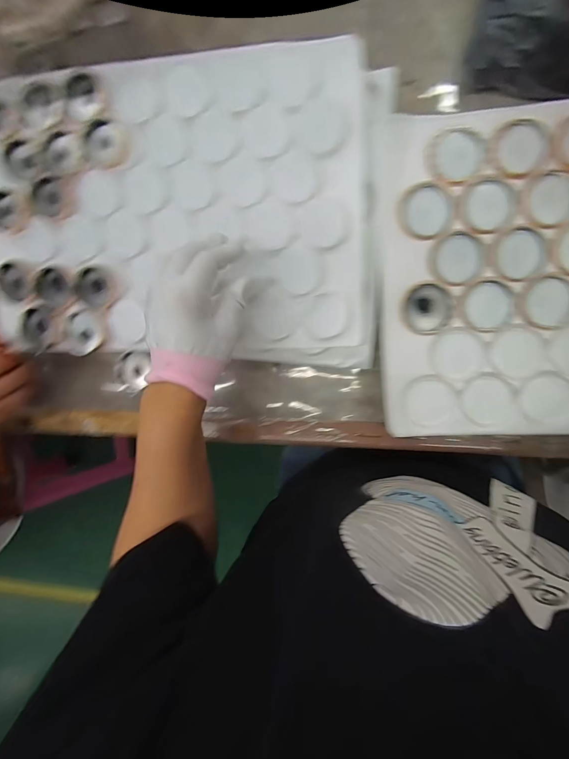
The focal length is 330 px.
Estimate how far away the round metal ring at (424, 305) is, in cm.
32.9
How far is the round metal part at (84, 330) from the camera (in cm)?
38.0
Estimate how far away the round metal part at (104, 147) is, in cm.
35.7
